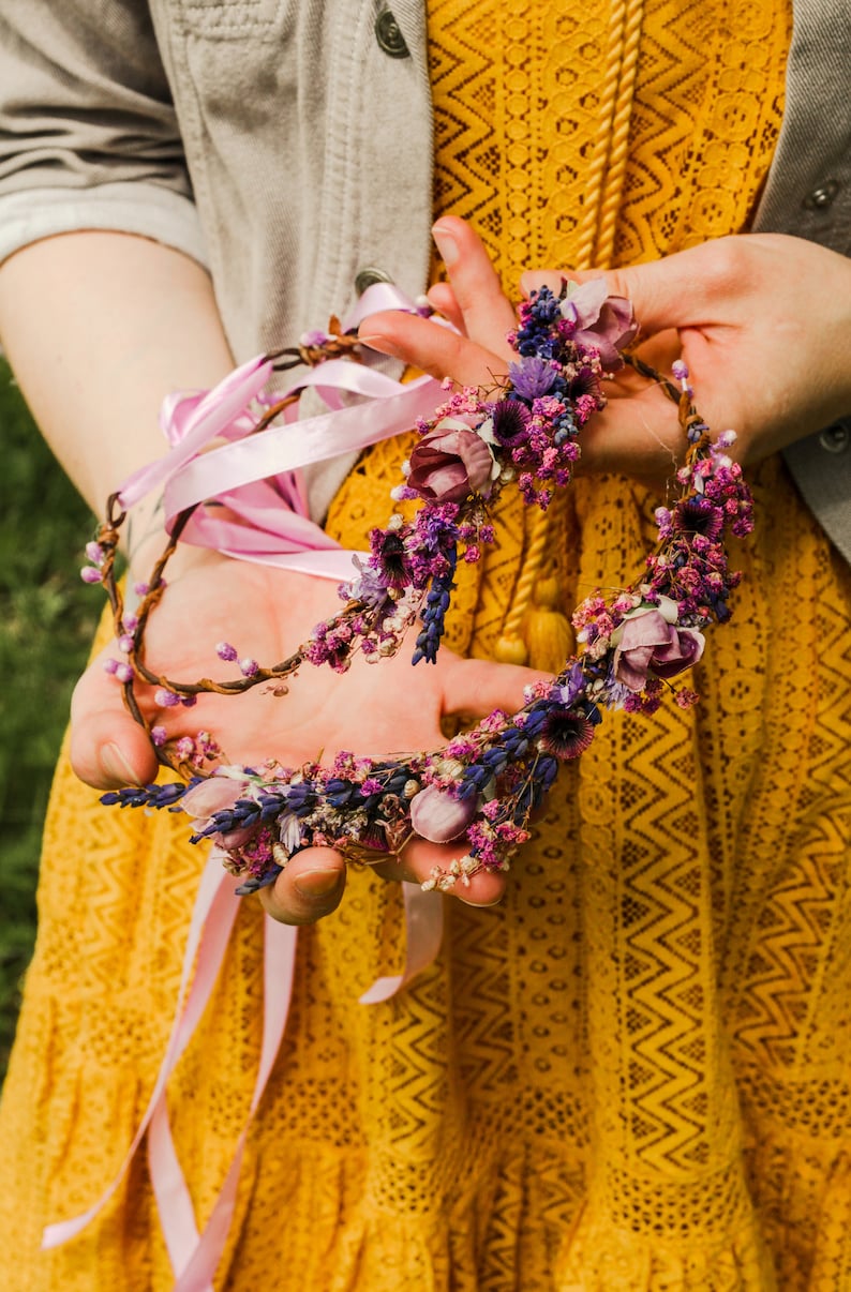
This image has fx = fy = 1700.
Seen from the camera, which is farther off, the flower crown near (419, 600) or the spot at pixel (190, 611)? The spot at pixel (190, 611) is more distant.
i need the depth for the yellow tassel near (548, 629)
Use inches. It's about 26.7in away.
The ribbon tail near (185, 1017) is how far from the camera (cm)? Depth: 72.5cm.
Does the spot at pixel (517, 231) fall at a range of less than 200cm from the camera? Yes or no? Yes.
